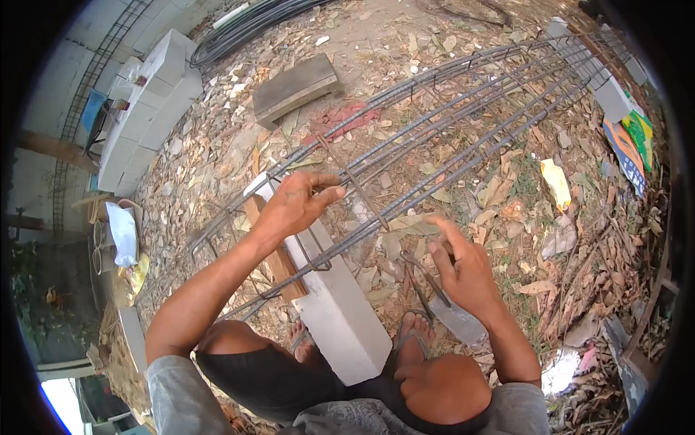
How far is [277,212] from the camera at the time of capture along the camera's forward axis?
28.3 centimetres

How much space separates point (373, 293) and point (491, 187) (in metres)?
0.484

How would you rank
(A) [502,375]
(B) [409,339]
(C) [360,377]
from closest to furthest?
1. (A) [502,375]
2. (C) [360,377]
3. (B) [409,339]

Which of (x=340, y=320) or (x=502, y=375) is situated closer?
(x=502, y=375)

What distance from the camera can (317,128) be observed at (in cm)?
73.3

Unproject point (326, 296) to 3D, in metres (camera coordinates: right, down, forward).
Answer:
(-0.042, 0.146, 0.471)

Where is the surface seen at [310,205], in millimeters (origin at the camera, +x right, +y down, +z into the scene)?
(-49, -33, 305)

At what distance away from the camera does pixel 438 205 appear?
616 mm

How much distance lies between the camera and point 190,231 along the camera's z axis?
949 millimetres

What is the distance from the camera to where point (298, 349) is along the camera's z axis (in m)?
0.616

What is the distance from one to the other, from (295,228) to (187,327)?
0.206 meters

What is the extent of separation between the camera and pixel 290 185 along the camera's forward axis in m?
0.303

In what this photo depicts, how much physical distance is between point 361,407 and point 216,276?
28.5 cm

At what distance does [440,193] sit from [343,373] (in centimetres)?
54.9

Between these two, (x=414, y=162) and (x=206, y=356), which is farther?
(x=414, y=162)

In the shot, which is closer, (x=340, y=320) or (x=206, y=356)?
(x=206, y=356)

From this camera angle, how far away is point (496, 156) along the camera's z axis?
55.4cm

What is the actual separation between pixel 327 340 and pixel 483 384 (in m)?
0.356

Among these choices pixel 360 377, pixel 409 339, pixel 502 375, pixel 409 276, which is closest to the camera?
pixel 502 375

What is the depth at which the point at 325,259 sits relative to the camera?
414mm

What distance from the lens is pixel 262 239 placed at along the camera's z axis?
0.896 ft

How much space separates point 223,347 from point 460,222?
0.649 meters

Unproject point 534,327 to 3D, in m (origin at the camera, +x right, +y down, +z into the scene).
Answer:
(0.556, 0.287, 0.426)
